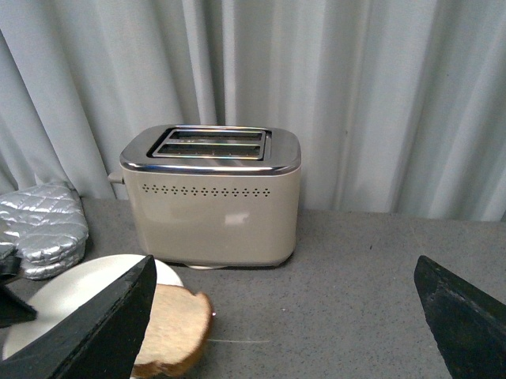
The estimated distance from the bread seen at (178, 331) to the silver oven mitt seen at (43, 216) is 16 in.
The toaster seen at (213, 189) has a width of 9 in.
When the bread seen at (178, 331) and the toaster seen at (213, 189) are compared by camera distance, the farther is the toaster.
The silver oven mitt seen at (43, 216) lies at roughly 22 in from the camera.
